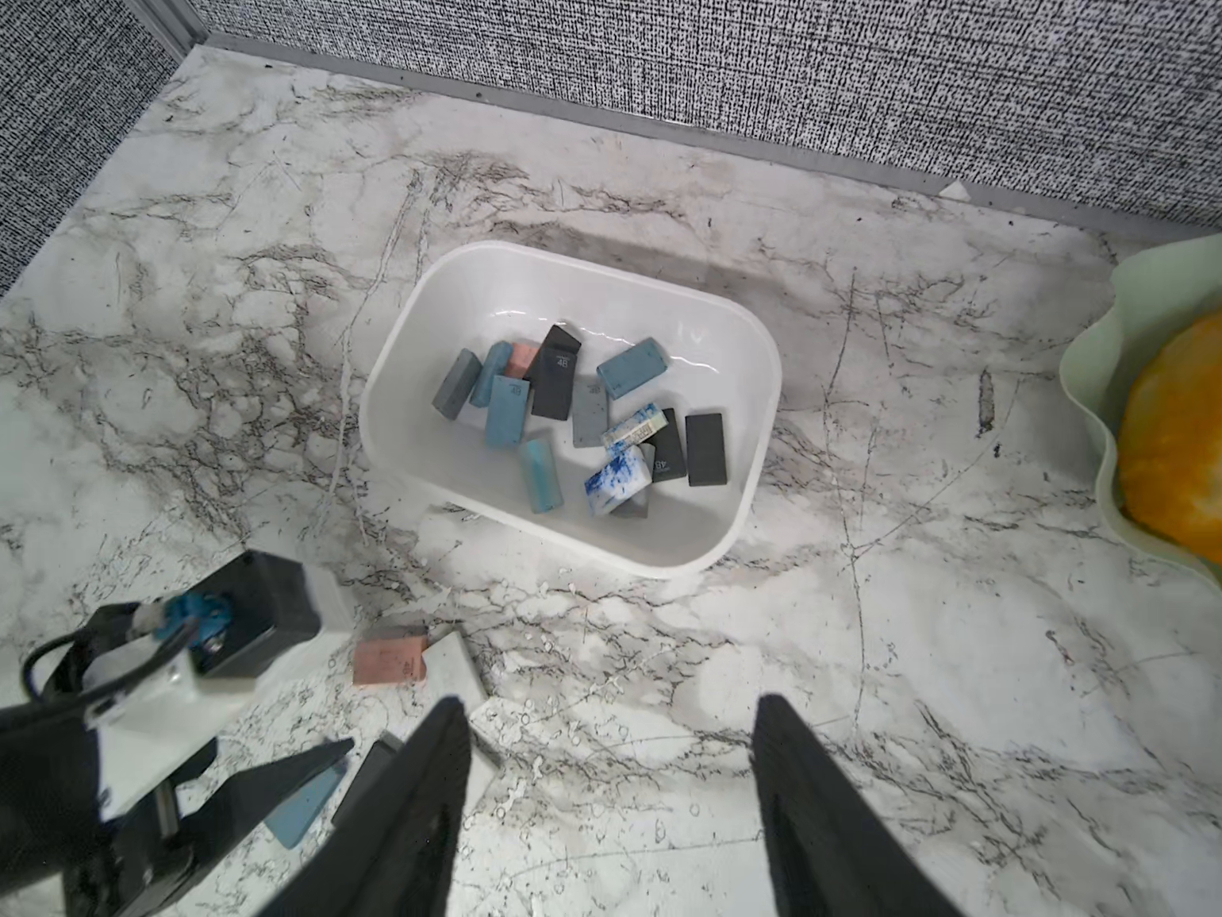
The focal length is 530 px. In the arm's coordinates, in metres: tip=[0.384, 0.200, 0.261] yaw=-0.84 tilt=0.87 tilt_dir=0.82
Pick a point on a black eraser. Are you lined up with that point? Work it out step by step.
Black eraser: pixel (705, 425)
Going straight down, the gripper lands at: (659, 692)
Offset right in the image ≈ 0.035 m
Offset up in the image ≈ 0.155 m
Image right, in the arm's axes = (cos(yaw), sin(yaw)) = (cos(-0.84), sin(-0.84)) = (0.667, -0.745)
Image up, in the arm's axes = (-sin(yaw), cos(yaw)) = (0.745, 0.667)
Move = offset right × image right + offset up × image up = 0.035 × (0.667, -0.745) + 0.155 × (0.745, 0.667) = (0.139, 0.077) m
Target = tip + move = (0.384, 0.200) + (0.139, 0.077) = (0.523, 0.277) m
Length of the move = √(0.139² + 0.077²) = 0.159 m
Lined up (within 0.02 m)? 0.159 ≥ 0.02, so no
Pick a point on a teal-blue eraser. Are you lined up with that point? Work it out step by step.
Teal-blue eraser: pixel (509, 389)
Going straight down, the gripper lands at: (659, 692)
Offset right in the image ≈ -0.099 m
Offset up in the image ≈ 0.179 m
Image right, in the arm's axes = (cos(yaw), sin(yaw)) = (cos(-0.84), sin(-0.84)) = (0.667, -0.745)
Image up, in the arm's axes = (-sin(yaw), cos(yaw)) = (0.745, 0.667)
Move = offset right × image right + offset up × image up = -0.099 × (0.667, -0.745) + 0.179 × (0.745, 0.667) = (0.067, 0.193) m
Target = tip + move = (0.384, 0.200) + (0.067, 0.193) = (0.451, 0.393) m
Length of the move = √(0.067² + 0.193²) = 0.204 m
Lined up (within 0.02 m)? 0.204 ≥ 0.02, so no
